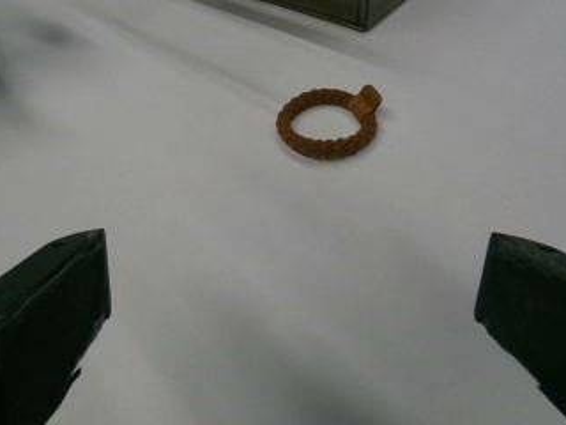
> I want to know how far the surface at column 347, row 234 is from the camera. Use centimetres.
17.5 cm
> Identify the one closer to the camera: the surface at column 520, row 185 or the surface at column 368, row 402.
the surface at column 368, row 402
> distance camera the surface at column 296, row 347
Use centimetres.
14.9 cm
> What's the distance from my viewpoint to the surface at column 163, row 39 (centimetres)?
29.8 cm
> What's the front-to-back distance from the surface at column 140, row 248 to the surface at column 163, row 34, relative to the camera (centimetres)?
11.9 cm
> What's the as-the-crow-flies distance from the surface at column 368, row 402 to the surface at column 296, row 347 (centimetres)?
3.1 cm
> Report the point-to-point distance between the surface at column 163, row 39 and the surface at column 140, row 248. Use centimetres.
19.4 cm
